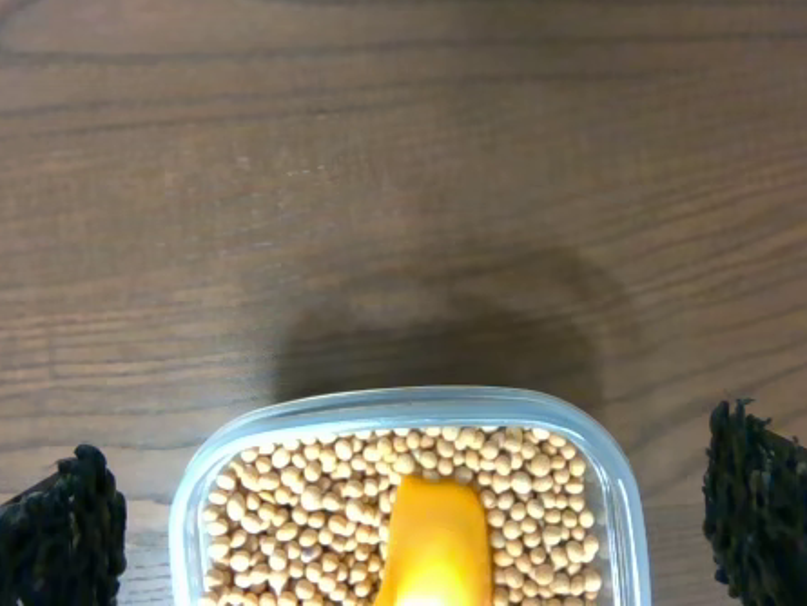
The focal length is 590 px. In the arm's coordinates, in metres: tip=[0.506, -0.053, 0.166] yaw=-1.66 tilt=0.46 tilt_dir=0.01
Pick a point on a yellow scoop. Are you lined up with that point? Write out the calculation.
Yellow scoop: pixel (439, 548)
Going straight down, the gripper lands at: (408, 387)
Offset right in the picture ≈ 0.011 m
Offset up in the picture ≈ -0.051 m
Picture right, in the arm's axes = (cos(yaw), sin(yaw)) = (cos(-1.66), sin(-1.66)) = (-0.089, -0.996)
Picture up, in the arm's axes = (-sin(yaw), cos(yaw)) = (0.996, -0.089)
Move = offset right × picture right + offset up × picture up = 0.011 × (-0.089, -0.996) + (-0.051) × (0.996, -0.089) = (-0.052, -0.006) m
New position = tip + move = (0.506, -0.053) + (-0.052, -0.006) = (0.454, -0.059) m
Distance to move = √((-0.052)² + (-0.006)²) = 0.052 m
Lined up (within 0.02 m)? 0.052 ≥ 0.02, so no
